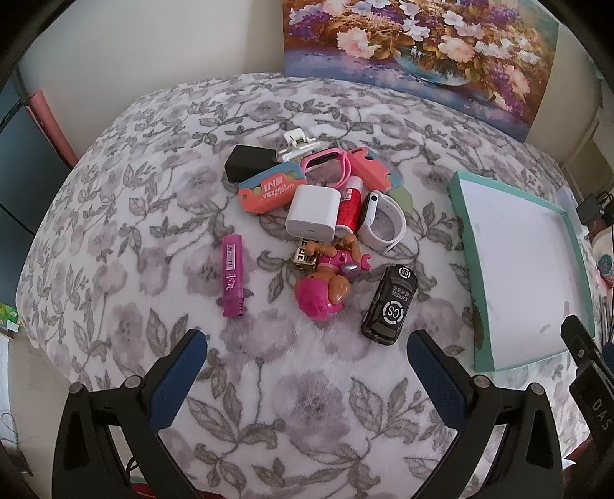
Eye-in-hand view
point-to-point distance the spot at pixel (259, 443)–the spot at pixel (210, 86) (mm): 653
distance from camera to the spot at pixel (276, 116) (mm): 325
sensor-to-spot at pixel (376, 268) distance (mm): 218
camera-to-spot at pixel (486, 132) distance (mm): 326
further back: the spot at pixel (304, 98) or the spot at pixel (393, 173): spot at pixel (304, 98)
the spot at pixel (210, 86) z distance from camera (mm): 408
spatial distance the spot at pixel (304, 98) to the spot at pixel (486, 132) (mm): 383
estimated depth of the spot at pixel (259, 443) (mm): 156
